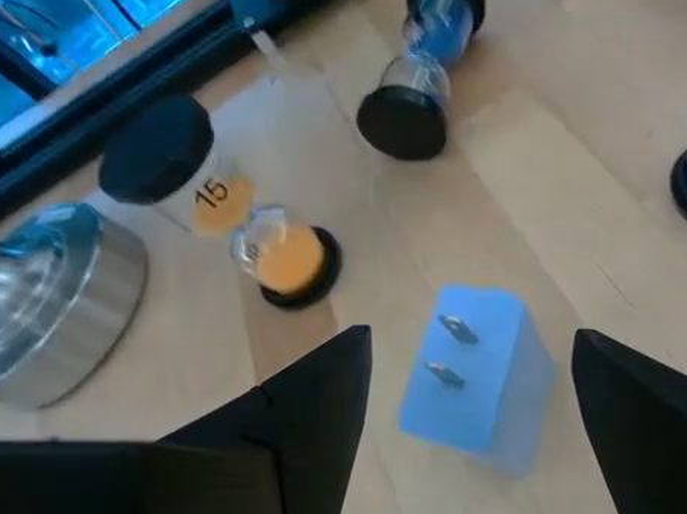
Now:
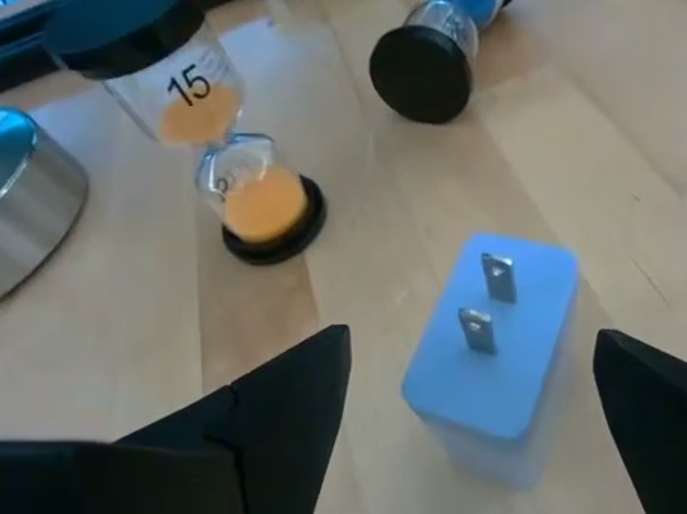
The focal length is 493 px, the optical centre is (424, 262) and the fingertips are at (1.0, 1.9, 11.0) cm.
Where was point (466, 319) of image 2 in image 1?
[431, 368]
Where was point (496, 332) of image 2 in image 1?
[462, 369]
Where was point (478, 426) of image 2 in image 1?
[453, 443]
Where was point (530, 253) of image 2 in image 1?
[480, 307]
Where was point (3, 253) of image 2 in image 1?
[96, 325]
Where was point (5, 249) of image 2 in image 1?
[96, 321]
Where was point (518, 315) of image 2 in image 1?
[478, 353]
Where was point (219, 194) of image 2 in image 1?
[251, 262]
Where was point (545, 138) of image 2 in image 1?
[518, 161]
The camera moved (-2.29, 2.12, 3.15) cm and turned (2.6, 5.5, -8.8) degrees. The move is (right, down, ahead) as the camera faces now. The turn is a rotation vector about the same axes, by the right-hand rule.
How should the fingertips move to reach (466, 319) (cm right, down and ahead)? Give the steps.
In image 1: (431, 368)
Lens distortion: small
Without the rotation = (431, 368) rotated by (-2.6, -5.5, 8.8) degrees = (365, 388)
Parallax in x = 365 - 466 = -101 px
Pixels from centre = 365 - 424 = -59 px
Depth = (focal length × move right - pixels from centre × move ahead) / parallax = (493 × (-2.29) - (-59) × 3.15) / (-101) = (-1128.97 - (-185.85)) / (-101) = -943.12 / (-101) = 9.3 cm
Right of the camera = (x - centre x) × depth / focal length = (466 - 424) × 9.3 / 493 = 0.8 cm
Down from the camera = (y - centre y) × depth / focal length = (319 - 262) × 9.3 / 493 = 1.1 cm
Offset = (right, down, depth) - fingertips = (0.8, 1.1, 9.3) - (1.0, 1.9, 11.0) = (-0.2, -0.8, -1.7) cm
Would the fingertips close on that exact spot? maybe
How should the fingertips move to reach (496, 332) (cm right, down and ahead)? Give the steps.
In image 1: (462, 369)
Lens distortion: small
Without the rotation = (462, 369) rotated by (-2.6, -5.5, 8.8) degrees = (396, 393)
Parallax in x = 396 - 496 = -100 px
Pixels from centre = 396 - 424 = -28 px
Depth = (focal length × move right - pixels from centre × move ahead) / parallax = (493 × (-2.29) - (-28) × 3.15) / (-100) = (-1128.97 - (-88.2)) / (-100) = -1040.77 / (-100) = 10.4 cm
Right of the camera = (x - centre x) × depth / focal length = (496 - 424) × 10.4 / 493 = 1.5 cm
Down from the camera = (y - centre y) × depth / focal length = (332 - 262) × 10.4 / 493 = 1.5 cm
Offset = (right, down, depth) - fingertips = (1.5, 1.5, 10.4) - (1.0, 1.9, 11.0) = (0.5, -0.4, -0.6) cm
Would the fingertips close on that exact spot? yes
